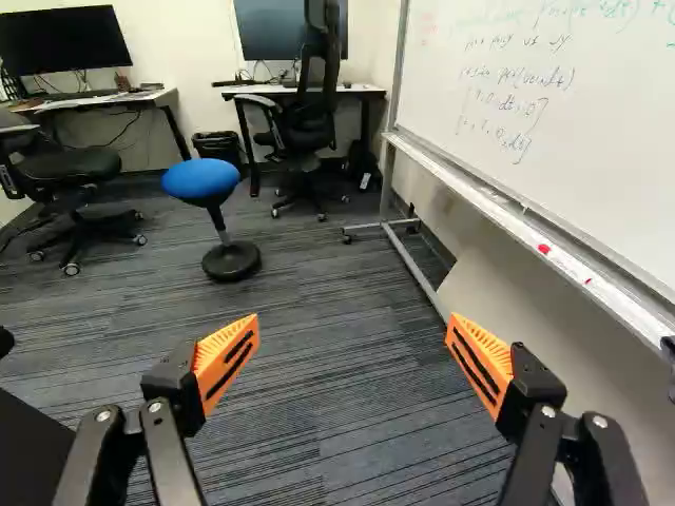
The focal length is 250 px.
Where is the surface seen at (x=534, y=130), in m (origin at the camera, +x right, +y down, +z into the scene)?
(0.447, -0.321, 0.592)

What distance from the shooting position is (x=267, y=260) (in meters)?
1.566

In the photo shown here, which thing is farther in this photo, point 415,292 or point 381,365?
point 415,292

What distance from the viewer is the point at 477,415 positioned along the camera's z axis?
2.971 ft

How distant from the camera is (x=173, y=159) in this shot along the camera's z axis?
95.70 inches

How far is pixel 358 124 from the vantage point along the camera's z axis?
257.3cm

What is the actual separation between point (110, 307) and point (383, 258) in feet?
4.931

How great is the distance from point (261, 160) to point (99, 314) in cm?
196.9

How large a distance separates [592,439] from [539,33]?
81.8 cm

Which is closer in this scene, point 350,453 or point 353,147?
point 350,453

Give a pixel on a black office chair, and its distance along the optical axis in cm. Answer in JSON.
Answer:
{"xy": [301, 128], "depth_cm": 165.3}

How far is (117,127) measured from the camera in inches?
84.55

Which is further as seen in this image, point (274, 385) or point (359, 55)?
point (359, 55)

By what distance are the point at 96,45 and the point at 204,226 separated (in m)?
1.462

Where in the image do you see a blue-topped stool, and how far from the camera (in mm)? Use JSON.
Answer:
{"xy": [199, 178], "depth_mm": 1057}

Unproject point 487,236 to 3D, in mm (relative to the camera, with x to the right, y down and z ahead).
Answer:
(564, -111, 1003)

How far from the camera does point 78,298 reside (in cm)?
129.6

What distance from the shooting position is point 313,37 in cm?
129.6

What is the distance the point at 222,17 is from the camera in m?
1.893
